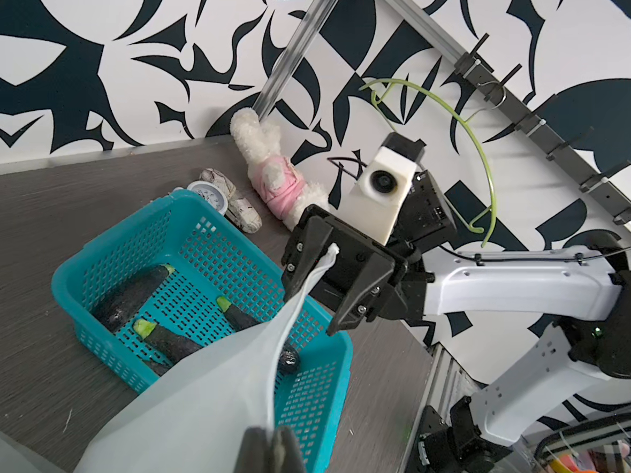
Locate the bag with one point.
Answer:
(183,436)

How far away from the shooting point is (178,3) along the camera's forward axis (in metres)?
0.547

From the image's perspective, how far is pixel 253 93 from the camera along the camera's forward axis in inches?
35.56

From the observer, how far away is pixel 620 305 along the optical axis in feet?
1.379

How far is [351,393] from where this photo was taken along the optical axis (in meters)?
0.642

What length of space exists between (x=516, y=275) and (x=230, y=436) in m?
0.403

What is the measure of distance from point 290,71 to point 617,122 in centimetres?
62.8

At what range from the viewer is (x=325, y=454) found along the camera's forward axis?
1.349 feet

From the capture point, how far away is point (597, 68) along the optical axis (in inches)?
26.57

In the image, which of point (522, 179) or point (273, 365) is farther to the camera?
point (522, 179)

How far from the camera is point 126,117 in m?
0.619

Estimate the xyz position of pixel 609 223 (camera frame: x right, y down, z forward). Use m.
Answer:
(0.517, -0.019, 0.733)

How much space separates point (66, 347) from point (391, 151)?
15.98 inches

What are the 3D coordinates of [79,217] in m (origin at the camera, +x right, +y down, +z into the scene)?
(-0.358, -0.027, 0.496)

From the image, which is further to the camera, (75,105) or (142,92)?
(142,92)

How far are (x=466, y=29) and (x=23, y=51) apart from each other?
733 millimetres

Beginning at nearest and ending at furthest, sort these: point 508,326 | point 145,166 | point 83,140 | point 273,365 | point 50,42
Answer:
point 273,365
point 50,42
point 83,140
point 145,166
point 508,326

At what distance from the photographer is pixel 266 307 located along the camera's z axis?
559mm
